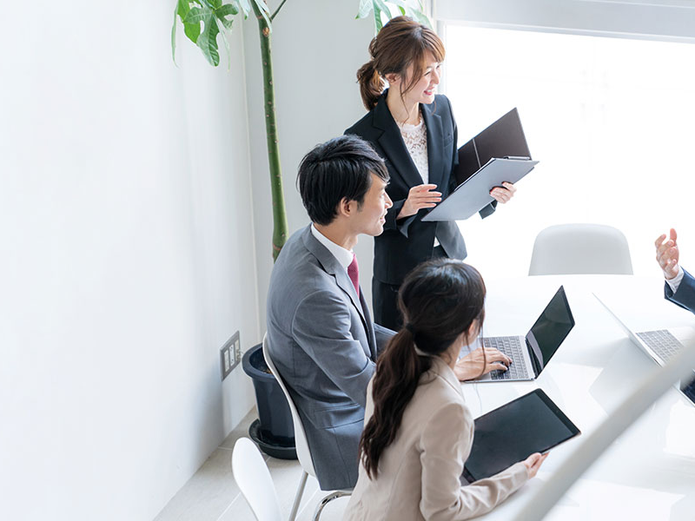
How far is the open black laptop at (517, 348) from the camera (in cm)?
239.3
